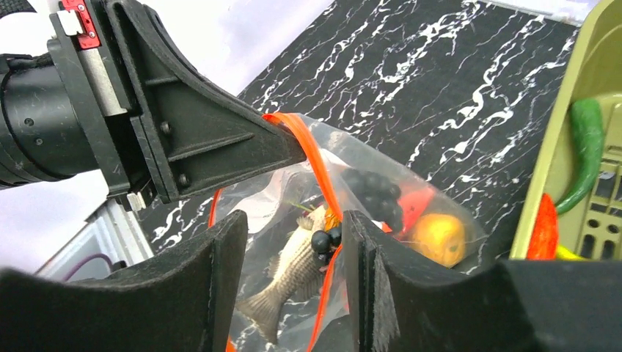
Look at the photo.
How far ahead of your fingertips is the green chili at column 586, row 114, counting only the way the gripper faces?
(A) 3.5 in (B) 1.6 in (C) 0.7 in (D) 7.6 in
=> (D)
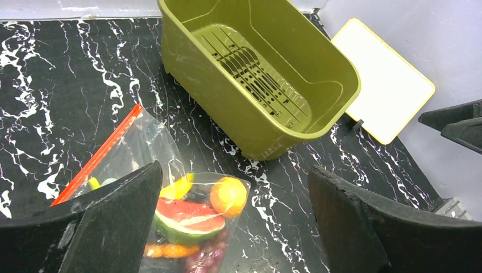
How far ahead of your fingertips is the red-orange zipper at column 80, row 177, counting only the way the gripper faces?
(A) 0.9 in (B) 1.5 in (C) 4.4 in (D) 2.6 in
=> (C)
